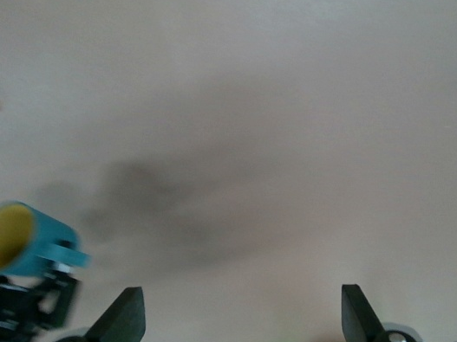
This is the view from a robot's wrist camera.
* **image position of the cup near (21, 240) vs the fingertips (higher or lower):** higher
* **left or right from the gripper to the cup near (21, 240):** left
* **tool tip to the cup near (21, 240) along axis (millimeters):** 210
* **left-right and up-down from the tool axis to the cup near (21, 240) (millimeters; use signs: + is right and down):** -263, 45
